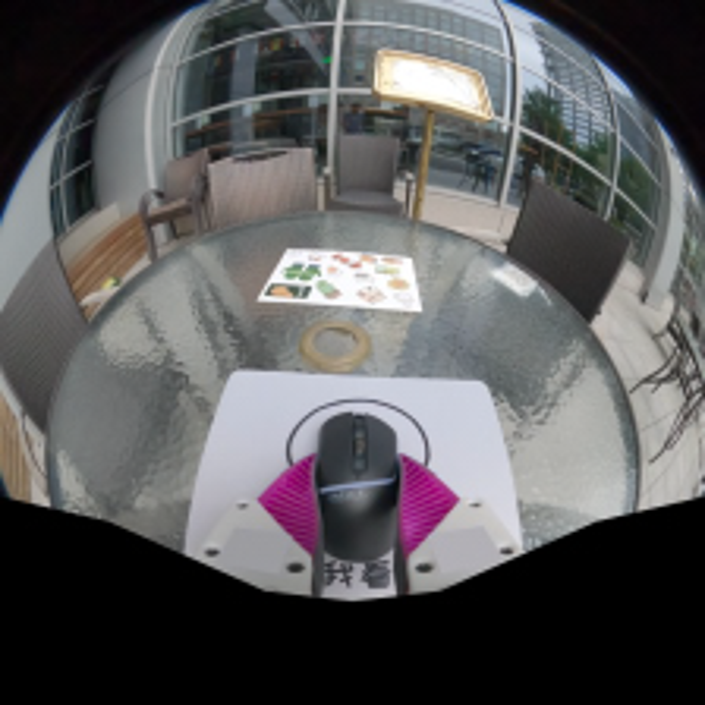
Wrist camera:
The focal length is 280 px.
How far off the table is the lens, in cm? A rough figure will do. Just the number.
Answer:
21
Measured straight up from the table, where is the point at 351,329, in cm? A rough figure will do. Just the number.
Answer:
0
